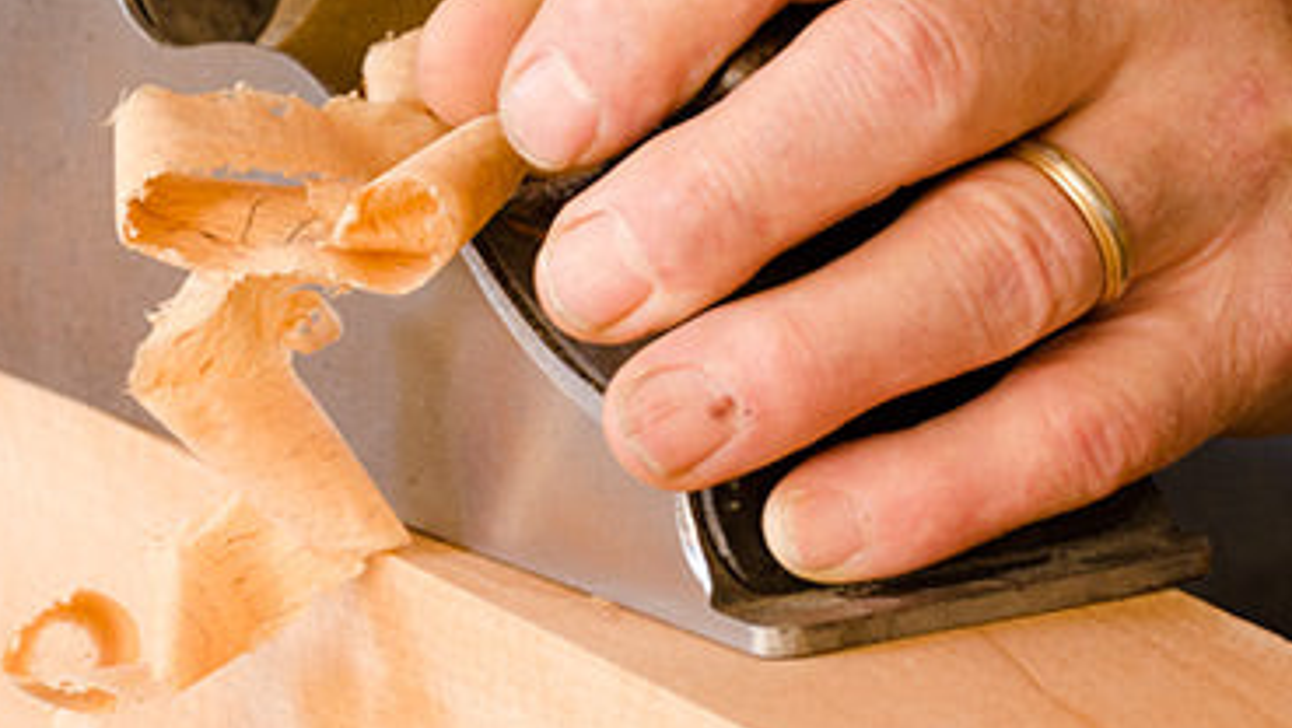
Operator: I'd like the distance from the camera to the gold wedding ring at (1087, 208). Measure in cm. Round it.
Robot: 49 centimeters
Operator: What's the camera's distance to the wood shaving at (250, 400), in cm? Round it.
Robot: 49 centimeters
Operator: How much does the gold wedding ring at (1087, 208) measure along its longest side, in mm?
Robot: 21 millimeters
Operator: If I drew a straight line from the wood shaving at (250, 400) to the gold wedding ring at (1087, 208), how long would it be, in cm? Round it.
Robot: 10 centimeters
